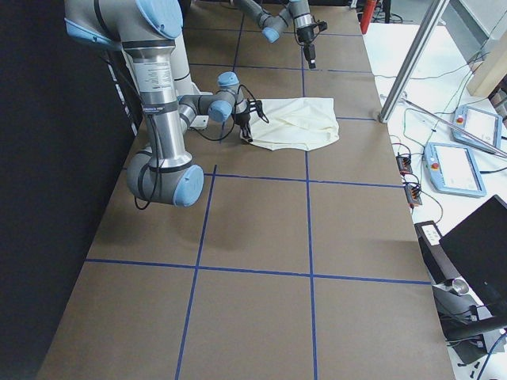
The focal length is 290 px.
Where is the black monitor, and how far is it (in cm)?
(478, 244), 86.4 cm
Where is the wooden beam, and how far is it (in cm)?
(487, 74), 161.3 cm
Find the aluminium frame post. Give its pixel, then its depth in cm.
(435, 13), 101.4 cm
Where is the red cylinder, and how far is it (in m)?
(367, 13), 2.010 m
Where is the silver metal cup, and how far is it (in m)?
(460, 286), 1.062 m
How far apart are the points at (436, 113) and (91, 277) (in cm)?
181.4
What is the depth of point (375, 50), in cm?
200.7
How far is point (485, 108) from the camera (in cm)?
166.0
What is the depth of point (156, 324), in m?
0.917
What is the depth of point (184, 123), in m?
1.007
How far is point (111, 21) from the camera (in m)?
0.613
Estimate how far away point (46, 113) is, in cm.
84.3
